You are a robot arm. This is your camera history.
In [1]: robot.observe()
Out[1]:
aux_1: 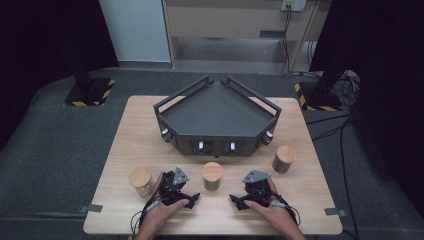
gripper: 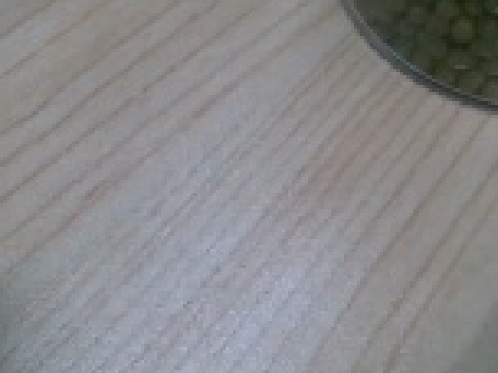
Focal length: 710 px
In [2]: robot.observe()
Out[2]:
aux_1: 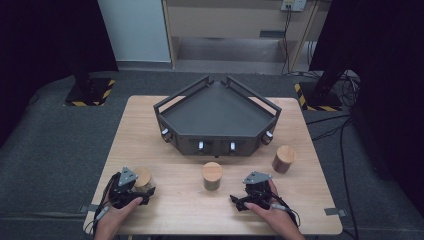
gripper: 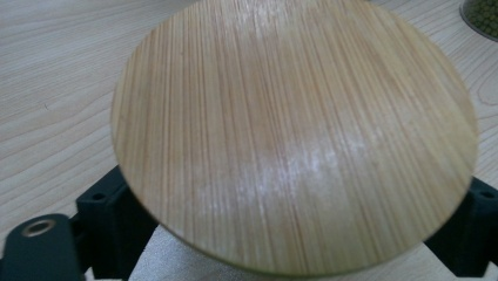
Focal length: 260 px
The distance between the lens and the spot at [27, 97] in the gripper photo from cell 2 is 15.2 centimeters.
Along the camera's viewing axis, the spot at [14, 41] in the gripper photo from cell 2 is 17.9 centimeters out.
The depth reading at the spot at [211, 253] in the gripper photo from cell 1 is 9.9 centimeters.
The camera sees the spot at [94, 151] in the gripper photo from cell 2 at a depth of 13.3 centimeters.
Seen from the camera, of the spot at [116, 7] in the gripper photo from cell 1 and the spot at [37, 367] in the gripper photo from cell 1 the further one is the spot at [116, 7] in the gripper photo from cell 1.
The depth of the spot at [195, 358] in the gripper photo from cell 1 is 9.2 centimeters.
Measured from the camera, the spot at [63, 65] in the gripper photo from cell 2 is 16.5 centimeters away.
